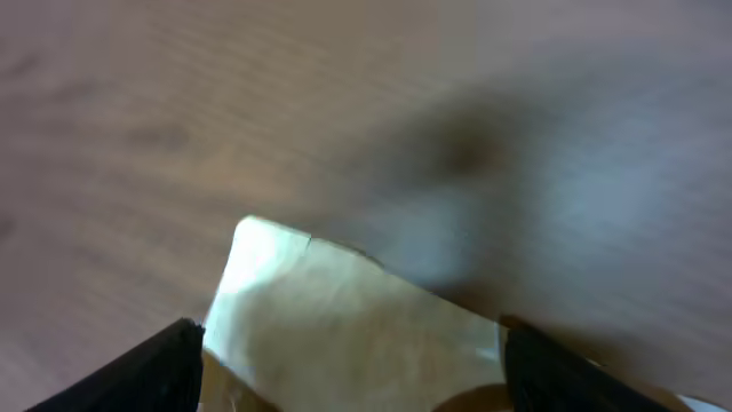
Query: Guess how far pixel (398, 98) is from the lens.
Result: 11.1 centimeters
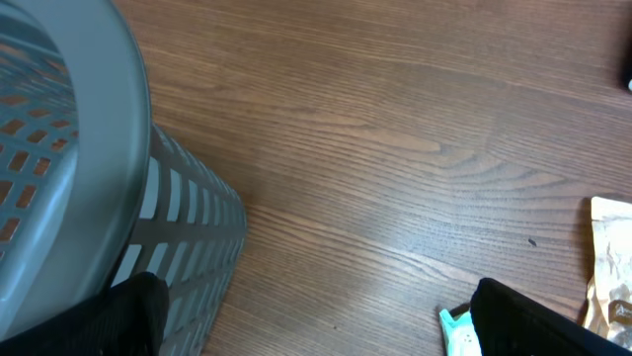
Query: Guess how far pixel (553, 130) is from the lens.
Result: 34.5 centimeters
